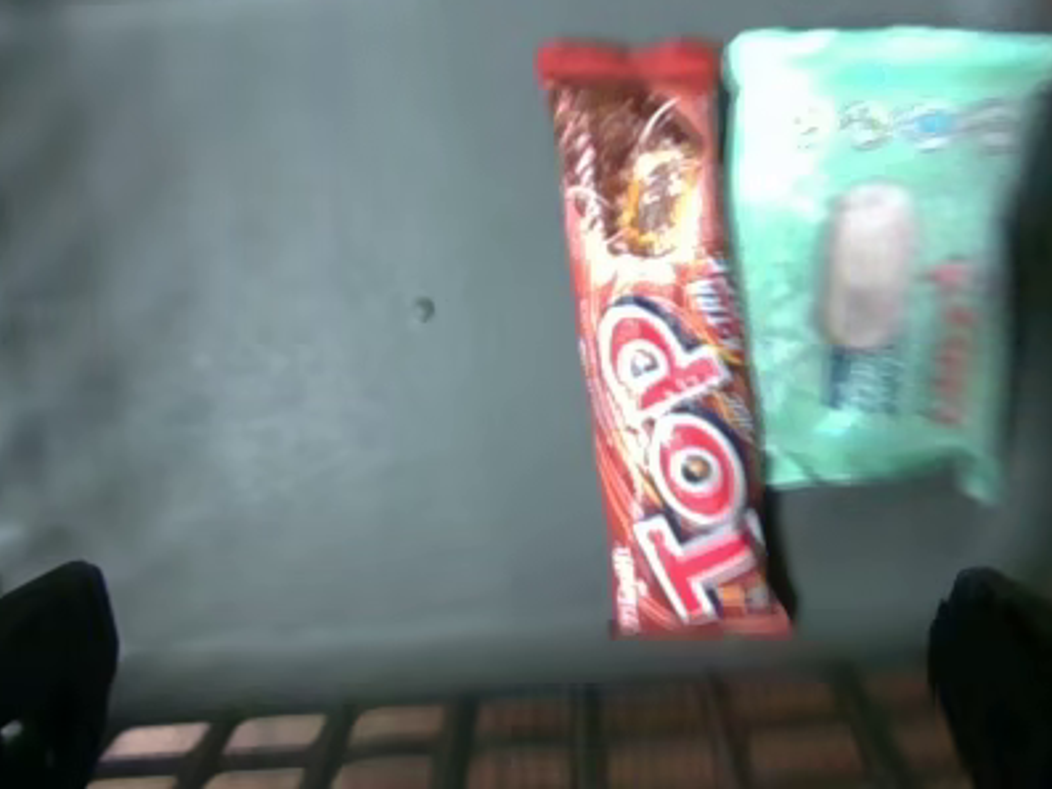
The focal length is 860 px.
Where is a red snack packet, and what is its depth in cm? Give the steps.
Position in the image: (631, 99)
Endpoints: (626, 52), (700, 633)
Apparent size = sqrt((700 - 626)^2 + (633 - 52)^2) = 586 px
Real size ≈ 16.5 cm
Distance from the camera = focal length * real size / apparent size = 860 * 16.5 / 586 = 24.2 cm
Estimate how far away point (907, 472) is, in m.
0.240
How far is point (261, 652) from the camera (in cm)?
26.9
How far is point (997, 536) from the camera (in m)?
0.247
